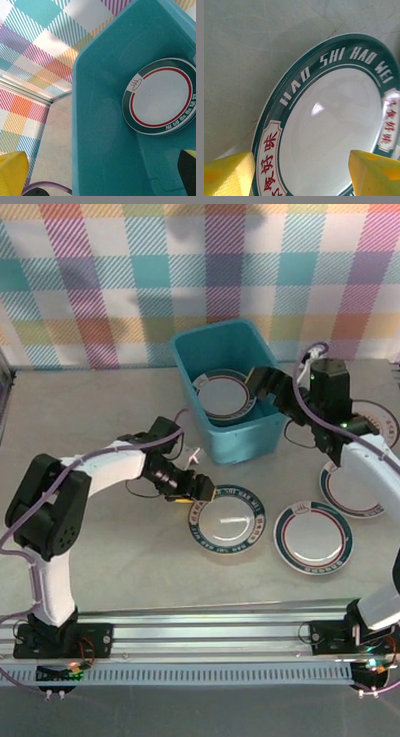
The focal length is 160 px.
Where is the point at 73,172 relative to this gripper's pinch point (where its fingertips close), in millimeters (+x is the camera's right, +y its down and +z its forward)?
(-38, 71, 136)

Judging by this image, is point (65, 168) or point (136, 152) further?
point (65, 168)

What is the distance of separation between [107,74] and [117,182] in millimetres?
246

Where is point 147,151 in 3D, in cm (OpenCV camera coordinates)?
(11.0, 11.8, 34.9)

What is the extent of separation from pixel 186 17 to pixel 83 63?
0.23 m

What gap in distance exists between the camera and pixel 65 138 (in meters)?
0.61

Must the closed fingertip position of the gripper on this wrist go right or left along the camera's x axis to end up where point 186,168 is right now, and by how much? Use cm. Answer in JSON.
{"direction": "right", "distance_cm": 4.4}

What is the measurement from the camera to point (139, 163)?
0.34 meters

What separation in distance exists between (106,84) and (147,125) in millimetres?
142

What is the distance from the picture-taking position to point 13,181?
81 mm

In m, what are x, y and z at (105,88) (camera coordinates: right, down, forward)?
(0.018, -0.022, 0.395)

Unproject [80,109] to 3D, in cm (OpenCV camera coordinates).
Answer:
(-3.3, 2.2, 29.7)

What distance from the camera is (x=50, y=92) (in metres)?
0.80

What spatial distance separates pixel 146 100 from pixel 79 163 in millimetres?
221

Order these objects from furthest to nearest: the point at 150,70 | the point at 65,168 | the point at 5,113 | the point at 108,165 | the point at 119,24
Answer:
1. the point at 5,113
2. the point at 65,168
3. the point at 150,70
4. the point at 119,24
5. the point at 108,165

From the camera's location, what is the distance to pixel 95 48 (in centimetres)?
36.3

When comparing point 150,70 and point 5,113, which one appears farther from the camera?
point 5,113

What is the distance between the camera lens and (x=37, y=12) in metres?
0.41

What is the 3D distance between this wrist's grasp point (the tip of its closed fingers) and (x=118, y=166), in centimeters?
22.0

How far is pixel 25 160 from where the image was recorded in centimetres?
9.3

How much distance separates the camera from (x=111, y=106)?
376mm

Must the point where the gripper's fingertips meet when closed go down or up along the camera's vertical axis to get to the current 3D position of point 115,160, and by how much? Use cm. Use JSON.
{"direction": "down", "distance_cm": 8.0}

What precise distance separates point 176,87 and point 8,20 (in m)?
0.47

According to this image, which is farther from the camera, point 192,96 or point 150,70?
point 150,70

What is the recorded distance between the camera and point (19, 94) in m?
0.80

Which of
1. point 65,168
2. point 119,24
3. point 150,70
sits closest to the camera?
point 119,24

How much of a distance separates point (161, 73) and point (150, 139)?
0.16 m
